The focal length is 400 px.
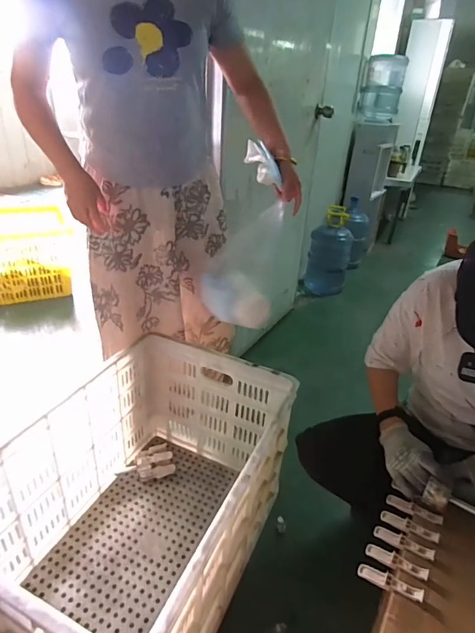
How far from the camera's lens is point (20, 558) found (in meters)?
0.899

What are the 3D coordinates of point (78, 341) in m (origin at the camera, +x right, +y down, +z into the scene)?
(-0.809, 0.128, 2.013)

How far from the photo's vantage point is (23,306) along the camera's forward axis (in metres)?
2.136

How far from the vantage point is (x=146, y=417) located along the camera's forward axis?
48.57 inches

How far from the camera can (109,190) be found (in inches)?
36.83

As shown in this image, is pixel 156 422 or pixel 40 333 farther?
pixel 40 333

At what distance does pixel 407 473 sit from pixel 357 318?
4.438ft

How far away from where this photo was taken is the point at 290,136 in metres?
1.640

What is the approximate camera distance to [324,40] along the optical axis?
1566 mm

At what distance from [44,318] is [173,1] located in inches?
65.20

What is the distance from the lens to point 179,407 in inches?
48.25

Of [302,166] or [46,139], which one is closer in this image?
[46,139]

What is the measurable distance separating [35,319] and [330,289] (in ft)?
5.584

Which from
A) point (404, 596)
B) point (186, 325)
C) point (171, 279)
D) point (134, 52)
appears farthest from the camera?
point (186, 325)

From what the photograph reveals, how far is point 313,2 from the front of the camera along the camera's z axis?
1.414m

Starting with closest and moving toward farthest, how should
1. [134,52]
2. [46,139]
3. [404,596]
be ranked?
[404,596] < [134,52] < [46,139]

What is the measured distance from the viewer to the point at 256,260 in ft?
3.521

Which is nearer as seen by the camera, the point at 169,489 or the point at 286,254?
the point at 169,489

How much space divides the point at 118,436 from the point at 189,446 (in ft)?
0.829

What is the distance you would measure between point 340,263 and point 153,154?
5.504ft

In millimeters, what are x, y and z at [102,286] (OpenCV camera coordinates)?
(-359, -81, 1050)

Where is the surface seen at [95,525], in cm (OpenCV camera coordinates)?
(-37.5, 55.2, 104.0)

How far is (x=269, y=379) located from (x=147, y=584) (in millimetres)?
559
